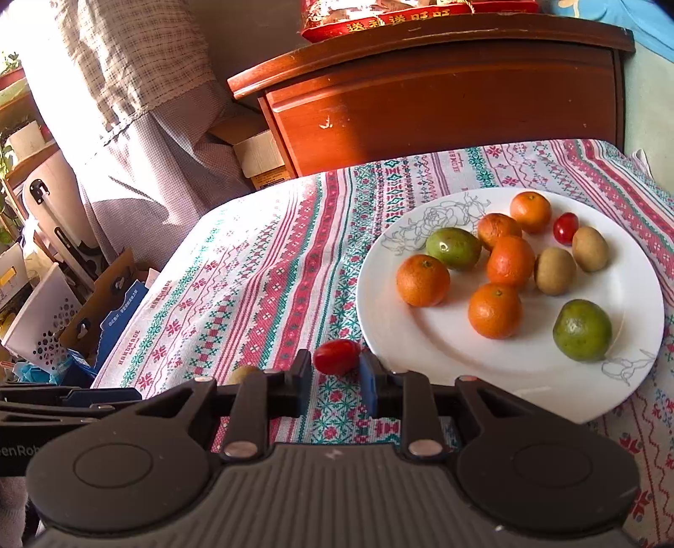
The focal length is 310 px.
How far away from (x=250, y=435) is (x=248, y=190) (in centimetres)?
57.3

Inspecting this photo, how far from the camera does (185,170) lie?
1.592 feet

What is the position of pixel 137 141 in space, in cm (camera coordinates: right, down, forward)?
(-33.8, -24.5, 42.5)

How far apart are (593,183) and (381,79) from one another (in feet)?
0.799

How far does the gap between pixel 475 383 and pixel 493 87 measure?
12.58 inches

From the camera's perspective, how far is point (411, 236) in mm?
224

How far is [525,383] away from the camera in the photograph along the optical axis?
4.76 inches

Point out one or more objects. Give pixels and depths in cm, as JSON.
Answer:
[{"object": "plate", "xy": [421, 337], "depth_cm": 16.0}, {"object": "tablecloth", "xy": [236, 287], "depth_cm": 25.9}, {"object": "cherry tomato", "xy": [337, 357], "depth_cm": 16.4}]

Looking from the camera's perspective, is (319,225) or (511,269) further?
(319,225)

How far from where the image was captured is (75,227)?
0.559 meters

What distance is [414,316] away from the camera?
0.174m

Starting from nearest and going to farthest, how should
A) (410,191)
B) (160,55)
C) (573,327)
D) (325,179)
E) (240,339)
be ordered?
(573,327), (240,339), (410,191), (325,179), (160,55)

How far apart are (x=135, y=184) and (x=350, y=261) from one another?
1.550ft

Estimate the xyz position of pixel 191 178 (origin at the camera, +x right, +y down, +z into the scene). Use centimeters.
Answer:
(-25.3, -18.8, 49.6)

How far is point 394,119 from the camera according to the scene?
31.1 cm

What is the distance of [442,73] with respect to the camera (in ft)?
0.850

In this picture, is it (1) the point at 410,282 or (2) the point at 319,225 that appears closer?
(1) the point at 410,282

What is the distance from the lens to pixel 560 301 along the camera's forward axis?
0.482 feet
